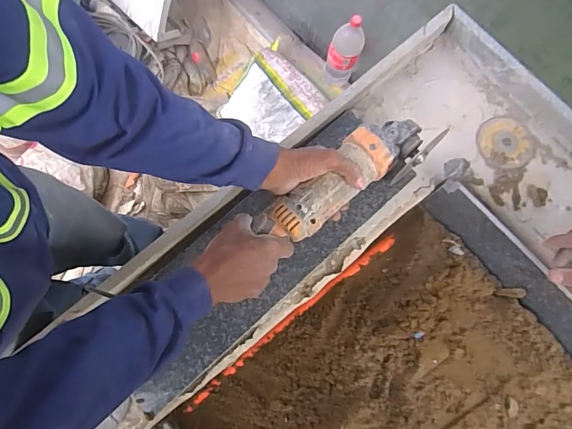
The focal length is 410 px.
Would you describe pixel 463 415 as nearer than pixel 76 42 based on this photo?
No

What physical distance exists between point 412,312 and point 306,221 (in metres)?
0.26

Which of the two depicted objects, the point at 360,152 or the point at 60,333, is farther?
the point at 360,152

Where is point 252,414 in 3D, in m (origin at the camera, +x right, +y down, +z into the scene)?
(-0.053, 0.310, 0.638)

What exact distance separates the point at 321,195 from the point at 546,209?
14.38 inches

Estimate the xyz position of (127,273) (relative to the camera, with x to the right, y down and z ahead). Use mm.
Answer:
(-223, 83, 561)

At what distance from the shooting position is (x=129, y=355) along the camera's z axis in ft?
1.21

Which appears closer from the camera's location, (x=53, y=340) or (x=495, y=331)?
(x=53, y=340)

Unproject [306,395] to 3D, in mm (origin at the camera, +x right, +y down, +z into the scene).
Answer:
(30, 279, 643)

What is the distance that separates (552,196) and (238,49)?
50.29 inches

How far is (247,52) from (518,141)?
1.17 m

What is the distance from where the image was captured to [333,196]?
552 mm

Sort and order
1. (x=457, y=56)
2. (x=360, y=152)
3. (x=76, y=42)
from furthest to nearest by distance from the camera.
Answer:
(x=457, y=56)
(x=360, y=152)
(x=76, y=42)

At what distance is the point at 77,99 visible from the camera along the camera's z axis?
333mm

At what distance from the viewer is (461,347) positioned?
2.240ft

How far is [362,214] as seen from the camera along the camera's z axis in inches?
24.84

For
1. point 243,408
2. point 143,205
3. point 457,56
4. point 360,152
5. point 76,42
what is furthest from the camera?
point 143,205

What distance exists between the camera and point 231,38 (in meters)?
1.62

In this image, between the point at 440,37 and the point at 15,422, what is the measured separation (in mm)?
771

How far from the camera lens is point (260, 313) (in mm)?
582

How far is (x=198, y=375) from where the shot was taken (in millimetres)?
559

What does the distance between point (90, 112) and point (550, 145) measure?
684 mm

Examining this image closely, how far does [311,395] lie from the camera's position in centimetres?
64.4
